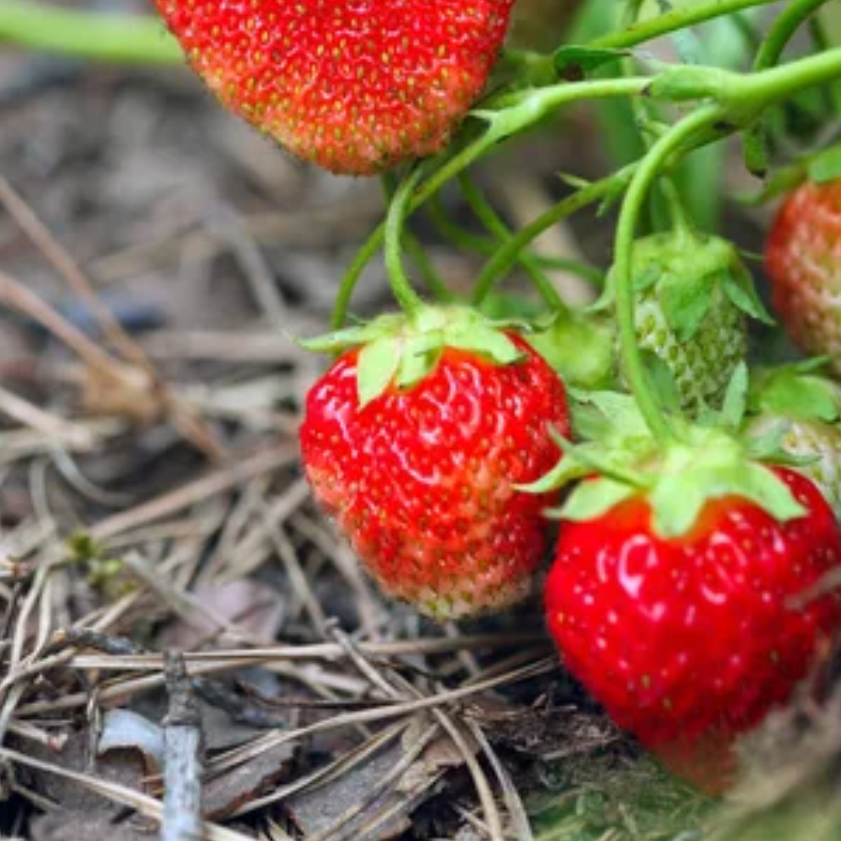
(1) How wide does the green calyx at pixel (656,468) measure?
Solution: 2.3 cm
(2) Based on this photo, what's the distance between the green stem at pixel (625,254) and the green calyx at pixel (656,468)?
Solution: 2.1 cm
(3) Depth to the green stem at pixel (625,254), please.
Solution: 27.5 cm
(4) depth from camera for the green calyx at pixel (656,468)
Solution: 26.9 cm
